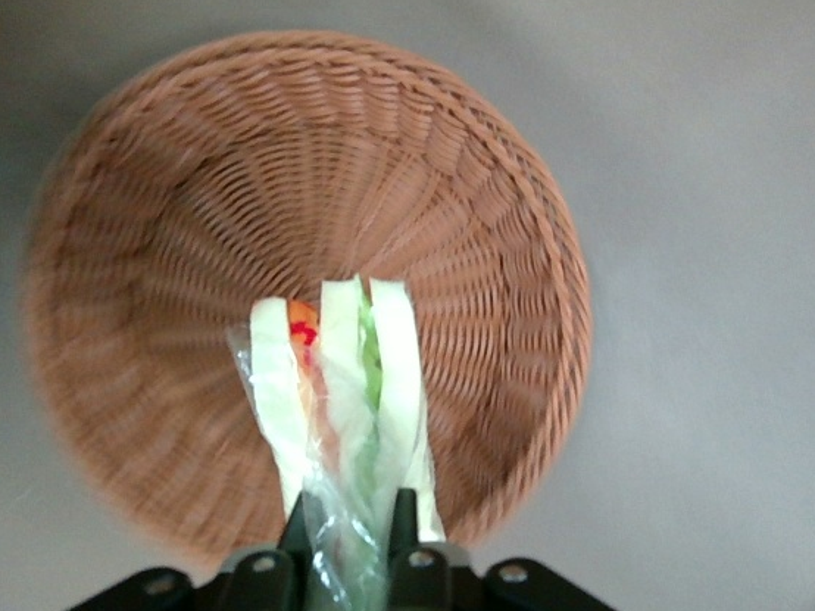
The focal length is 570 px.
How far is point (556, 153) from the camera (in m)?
0.329
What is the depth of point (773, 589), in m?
0.378
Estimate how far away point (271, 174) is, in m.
0.318
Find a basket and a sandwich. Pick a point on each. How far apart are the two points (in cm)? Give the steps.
Basket: pixel (155, 253), depth ≈ 32.5 cm
Sandwich: pixel (347, 399), depth ≈ 16.5 cm
Gap across the image ≈ 14.9 cm
Depth gap = 32.5 - 16.5 = 16.0 cm
Distance = sqrt(gap across the image^2 + depth gap^2) = sqrt(14.9^2 + 16.0^2) = 21.9 cm
